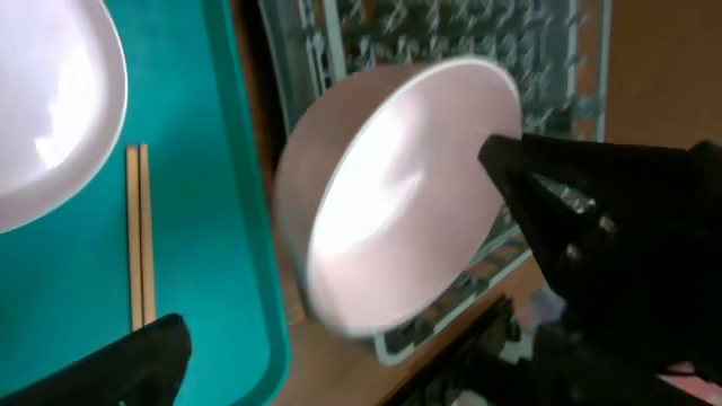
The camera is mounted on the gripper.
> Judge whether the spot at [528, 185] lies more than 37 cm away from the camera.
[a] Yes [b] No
b
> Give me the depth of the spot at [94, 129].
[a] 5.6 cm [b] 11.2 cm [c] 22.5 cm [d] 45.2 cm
c
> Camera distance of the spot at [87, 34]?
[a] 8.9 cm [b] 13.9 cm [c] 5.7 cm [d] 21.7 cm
d
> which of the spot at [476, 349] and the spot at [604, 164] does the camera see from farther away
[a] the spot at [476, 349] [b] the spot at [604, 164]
a
